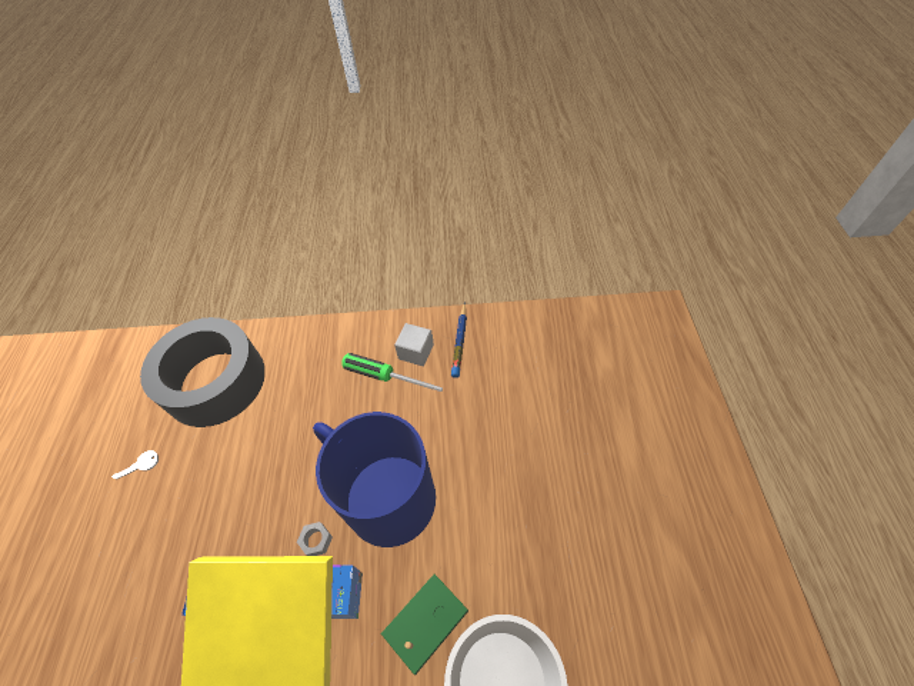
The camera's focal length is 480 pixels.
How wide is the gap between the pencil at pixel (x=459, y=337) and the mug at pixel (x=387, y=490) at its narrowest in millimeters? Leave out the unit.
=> 102
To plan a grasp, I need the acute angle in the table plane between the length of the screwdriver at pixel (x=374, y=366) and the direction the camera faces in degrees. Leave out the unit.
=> 66
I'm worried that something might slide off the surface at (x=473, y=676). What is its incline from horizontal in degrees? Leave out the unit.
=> 0
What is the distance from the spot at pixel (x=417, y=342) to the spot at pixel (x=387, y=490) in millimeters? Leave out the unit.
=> 160
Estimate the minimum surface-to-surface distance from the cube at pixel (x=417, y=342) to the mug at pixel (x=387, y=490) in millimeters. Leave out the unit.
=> 108
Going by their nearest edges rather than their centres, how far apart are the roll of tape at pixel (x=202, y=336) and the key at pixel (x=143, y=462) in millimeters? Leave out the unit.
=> 37
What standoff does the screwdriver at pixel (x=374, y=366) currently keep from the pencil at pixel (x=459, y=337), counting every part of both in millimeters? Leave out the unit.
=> 20
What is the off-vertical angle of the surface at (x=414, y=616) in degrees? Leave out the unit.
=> 90
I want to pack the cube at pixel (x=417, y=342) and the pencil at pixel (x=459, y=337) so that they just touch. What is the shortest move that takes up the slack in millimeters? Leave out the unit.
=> 25
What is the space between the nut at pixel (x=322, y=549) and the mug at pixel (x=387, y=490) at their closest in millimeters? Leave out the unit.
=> 19
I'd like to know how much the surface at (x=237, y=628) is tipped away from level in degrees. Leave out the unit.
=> 25
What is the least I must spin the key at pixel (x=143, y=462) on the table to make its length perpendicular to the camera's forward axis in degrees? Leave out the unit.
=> 21
